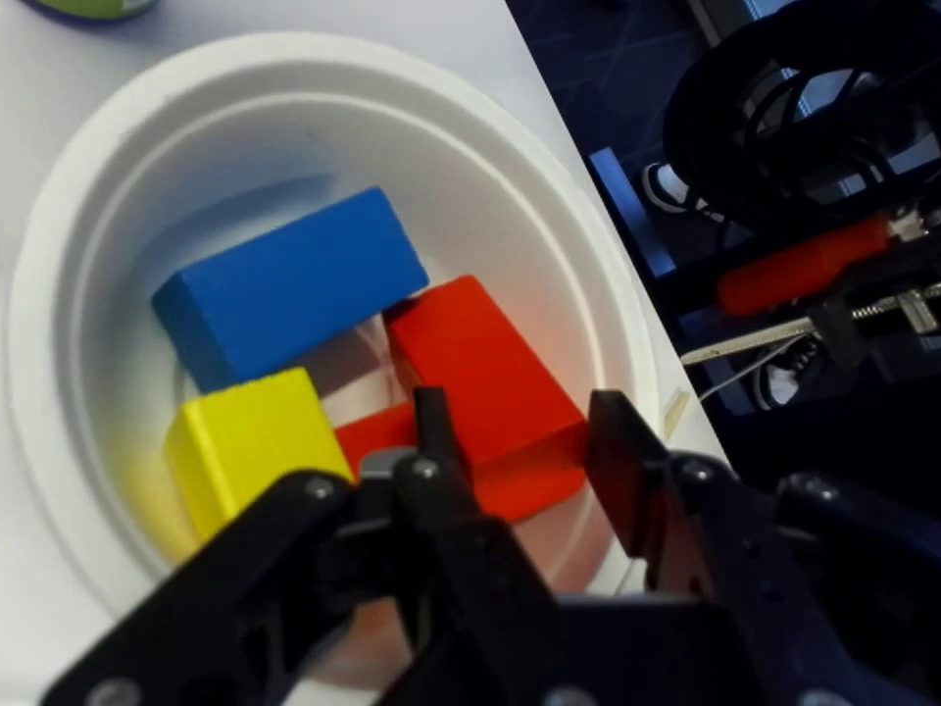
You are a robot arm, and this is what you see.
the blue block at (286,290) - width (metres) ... 0.028
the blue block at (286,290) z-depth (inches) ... 6.6
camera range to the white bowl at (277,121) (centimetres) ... 17.5
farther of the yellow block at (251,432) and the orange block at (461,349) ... orange block
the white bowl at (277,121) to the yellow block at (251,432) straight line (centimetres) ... 7.8
